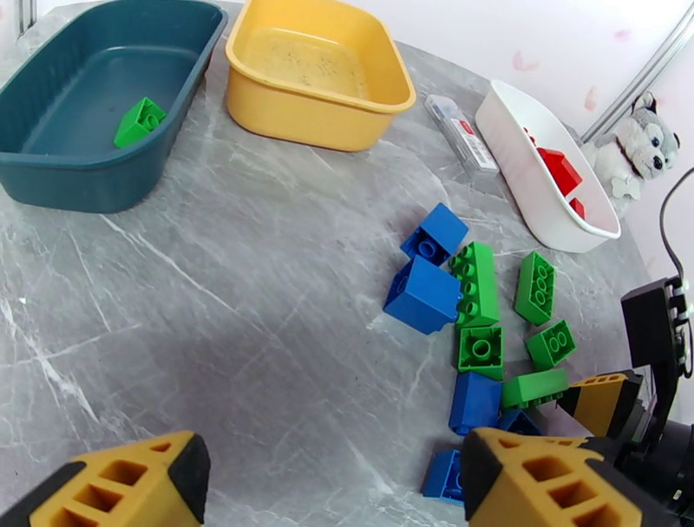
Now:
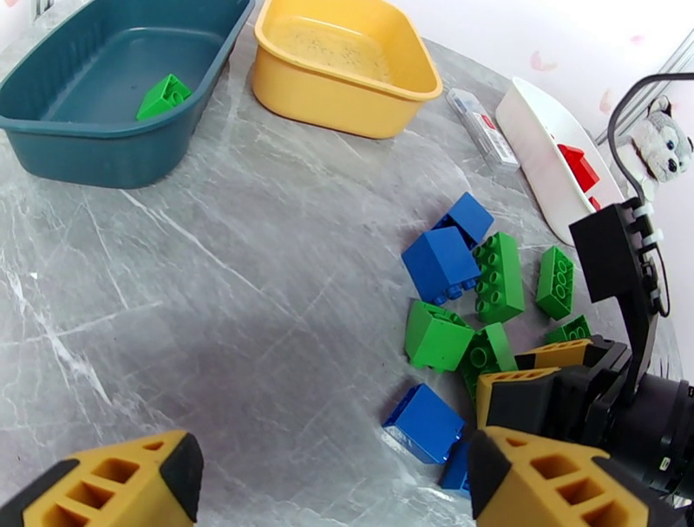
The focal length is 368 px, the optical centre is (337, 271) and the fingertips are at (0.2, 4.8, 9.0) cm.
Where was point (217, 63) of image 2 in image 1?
[187, 87]
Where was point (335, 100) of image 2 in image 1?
[307, 117]
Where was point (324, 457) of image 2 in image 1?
[300, 468]
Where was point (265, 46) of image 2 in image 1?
[236, 67]
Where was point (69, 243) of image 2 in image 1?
[54, 268]
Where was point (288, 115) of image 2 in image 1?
[262, 132]
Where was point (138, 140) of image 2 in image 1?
[115, 169]
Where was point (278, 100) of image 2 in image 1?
[252, 118]
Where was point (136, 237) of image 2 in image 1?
[116, 262]
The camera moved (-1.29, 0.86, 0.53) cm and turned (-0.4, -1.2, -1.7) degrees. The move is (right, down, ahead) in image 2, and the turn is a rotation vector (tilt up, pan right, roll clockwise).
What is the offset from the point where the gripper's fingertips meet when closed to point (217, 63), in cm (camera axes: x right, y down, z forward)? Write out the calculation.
Match in image 1: (187, 87)
Lens distortion: too large to triangulate
Depth by eye ≈ 18.7 cm
Right of the camera ≈ -7.4 cm
Down from the camera ≈ -12.8 cm
Offset = (right, down, depth) - fingertips = (-7.4, -12.8, 18.7) - (0.2, 4.8, 9.0) = (-7.6, -17.6, 9.7) cm
Between the fingers? no
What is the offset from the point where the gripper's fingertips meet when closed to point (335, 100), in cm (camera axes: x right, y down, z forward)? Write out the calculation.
Match in image 1: (307, 117)
Lens distortion: too large to triangulate
Depth by eye ≈ 25.2 cm
Right of the camera ≈ -0.2 cm
Down from the camera ≈ -12.8 cm
Offset = (right, down, depth) - fingertips = (-0.2, -12.8, 25.2) - (0.2, 4.8, 9.0) = (-0.4, -17.6, 16.2) cm
Between the fingers? no
